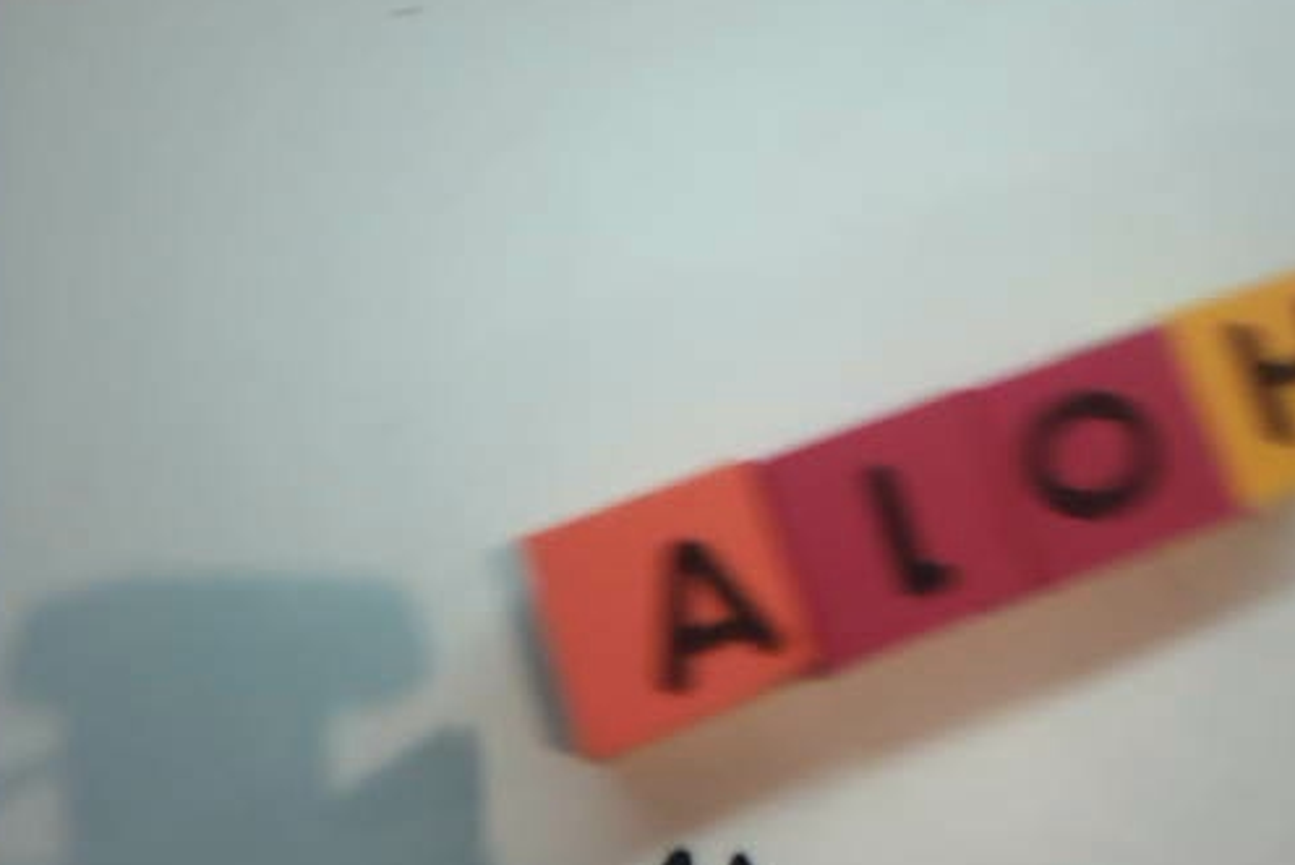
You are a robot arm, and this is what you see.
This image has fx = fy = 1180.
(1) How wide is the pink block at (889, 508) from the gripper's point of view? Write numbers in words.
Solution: two inches
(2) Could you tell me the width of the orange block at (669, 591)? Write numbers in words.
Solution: two inches
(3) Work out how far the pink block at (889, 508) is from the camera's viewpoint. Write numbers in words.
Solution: ten inches
